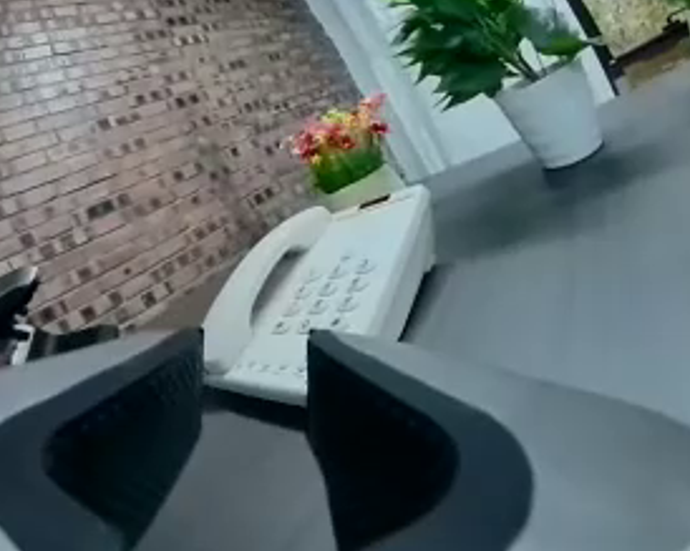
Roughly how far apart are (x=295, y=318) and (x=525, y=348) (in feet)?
0.53

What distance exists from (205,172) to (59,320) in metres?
0.83

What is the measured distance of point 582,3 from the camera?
1.71 metres

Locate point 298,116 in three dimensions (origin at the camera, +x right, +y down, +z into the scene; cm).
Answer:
(-24.0, -87.1, 196.9)

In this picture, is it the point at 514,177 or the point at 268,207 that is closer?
the point at 514,177

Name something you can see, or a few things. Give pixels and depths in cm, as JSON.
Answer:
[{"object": "phone", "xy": [323, 278], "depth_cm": 33.1}]

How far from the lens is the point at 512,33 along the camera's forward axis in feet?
1.21

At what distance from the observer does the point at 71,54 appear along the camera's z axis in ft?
3.44

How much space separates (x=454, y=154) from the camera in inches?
86.48

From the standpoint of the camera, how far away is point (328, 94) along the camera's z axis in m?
2.20

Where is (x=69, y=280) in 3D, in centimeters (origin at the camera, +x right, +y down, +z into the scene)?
(-88.9, 7.2, 107.0)

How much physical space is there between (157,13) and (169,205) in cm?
98.1

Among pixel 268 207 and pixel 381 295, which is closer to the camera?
pixel 381 295

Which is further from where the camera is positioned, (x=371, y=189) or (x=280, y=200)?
(x=280, y=200)

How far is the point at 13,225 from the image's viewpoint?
0.93 m

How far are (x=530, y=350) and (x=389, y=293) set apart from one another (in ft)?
0.33

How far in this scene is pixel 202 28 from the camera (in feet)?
5.04

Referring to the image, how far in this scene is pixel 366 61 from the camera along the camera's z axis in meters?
2.33
